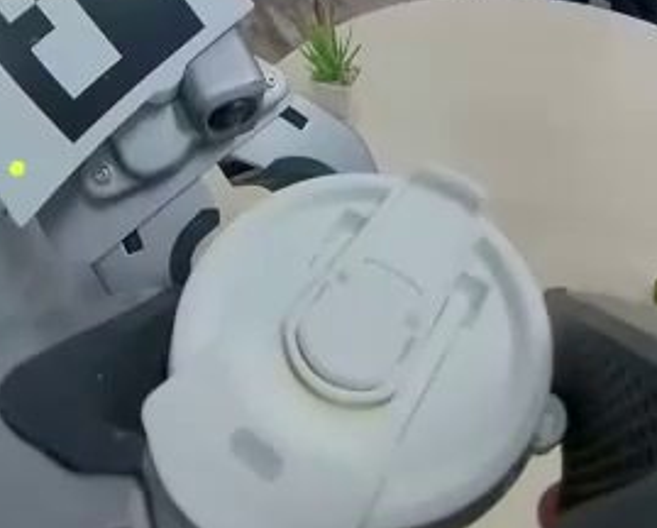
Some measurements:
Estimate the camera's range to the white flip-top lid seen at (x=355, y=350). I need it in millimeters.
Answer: 80 mm
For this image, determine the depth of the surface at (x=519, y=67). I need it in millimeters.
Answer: 407 mm
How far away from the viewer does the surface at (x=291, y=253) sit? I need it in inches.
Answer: 3.4 in
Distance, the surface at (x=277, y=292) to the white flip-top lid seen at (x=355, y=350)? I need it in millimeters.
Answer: 20 mm
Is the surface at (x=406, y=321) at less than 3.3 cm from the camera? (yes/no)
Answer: no
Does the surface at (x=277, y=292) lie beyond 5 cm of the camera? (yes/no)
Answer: yes
